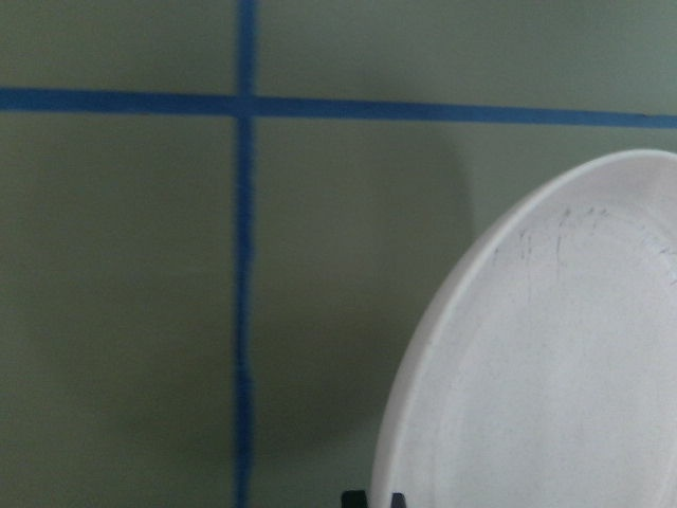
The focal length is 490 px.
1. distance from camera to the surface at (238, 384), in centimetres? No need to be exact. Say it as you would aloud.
twenty-six centimetres
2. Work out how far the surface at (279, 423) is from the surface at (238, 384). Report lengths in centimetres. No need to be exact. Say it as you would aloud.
four centimetres
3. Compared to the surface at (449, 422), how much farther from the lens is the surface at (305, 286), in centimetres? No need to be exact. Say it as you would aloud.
eight centimetres
